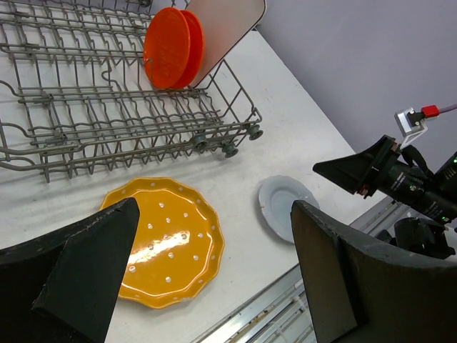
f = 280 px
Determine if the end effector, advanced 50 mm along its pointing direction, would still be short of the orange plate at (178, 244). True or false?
True
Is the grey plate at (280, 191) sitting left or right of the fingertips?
Right
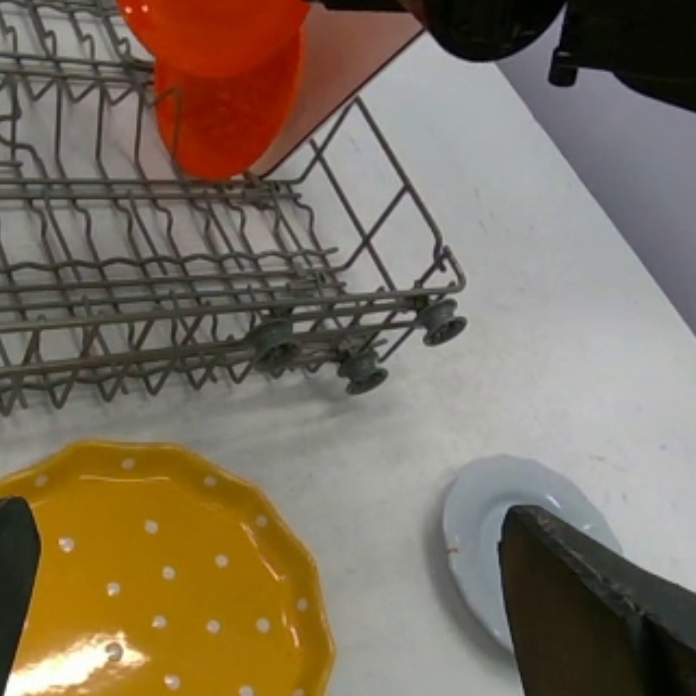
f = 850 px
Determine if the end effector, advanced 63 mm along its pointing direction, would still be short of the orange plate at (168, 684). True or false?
True
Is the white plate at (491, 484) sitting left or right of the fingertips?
Right
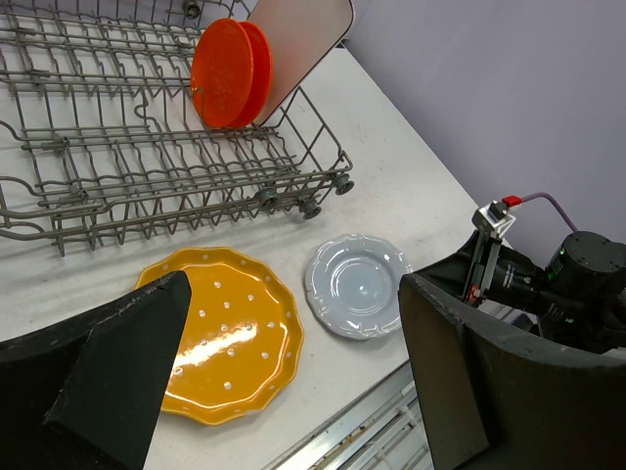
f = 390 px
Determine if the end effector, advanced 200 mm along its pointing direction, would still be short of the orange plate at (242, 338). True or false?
False
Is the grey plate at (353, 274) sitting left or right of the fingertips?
Right
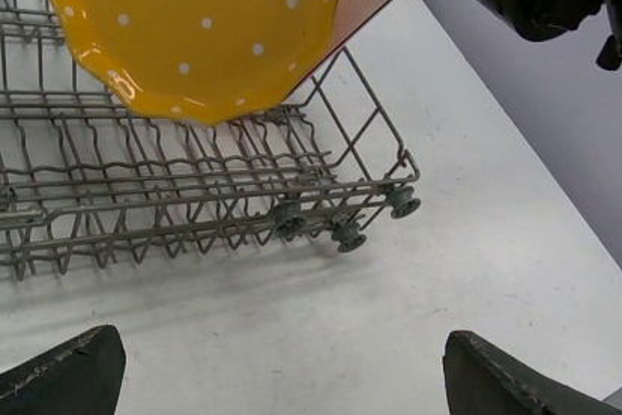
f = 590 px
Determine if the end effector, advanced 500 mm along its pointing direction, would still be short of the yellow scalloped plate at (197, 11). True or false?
False
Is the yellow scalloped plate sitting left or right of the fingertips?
Left
